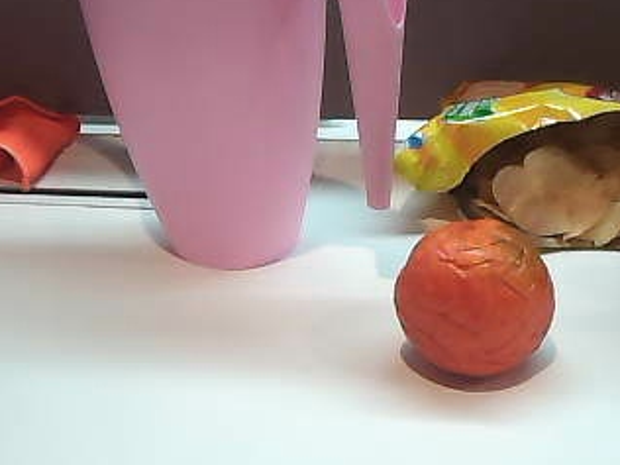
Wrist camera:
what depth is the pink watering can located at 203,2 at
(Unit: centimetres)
~43.8 cm
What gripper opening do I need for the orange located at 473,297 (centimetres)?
~7.1 cm
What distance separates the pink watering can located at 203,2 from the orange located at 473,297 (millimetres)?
~198 mm
